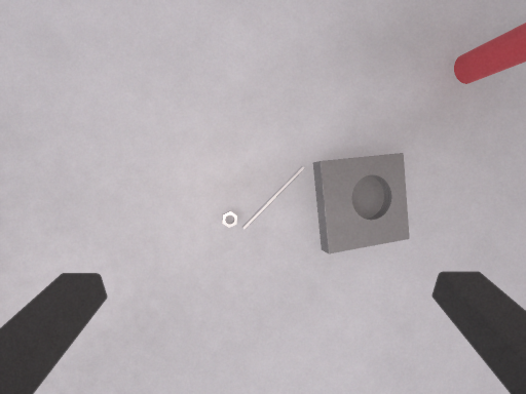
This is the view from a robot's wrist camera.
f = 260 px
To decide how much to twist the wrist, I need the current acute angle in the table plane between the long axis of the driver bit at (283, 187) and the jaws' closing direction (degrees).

44 degrees

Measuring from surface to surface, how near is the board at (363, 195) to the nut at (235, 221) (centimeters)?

6 cm

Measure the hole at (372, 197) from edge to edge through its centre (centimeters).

3 cm

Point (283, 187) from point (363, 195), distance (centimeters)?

6 cm

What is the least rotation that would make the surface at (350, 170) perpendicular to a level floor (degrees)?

90 degrees

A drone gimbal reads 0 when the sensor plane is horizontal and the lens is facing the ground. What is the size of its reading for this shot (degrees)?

13 degrees

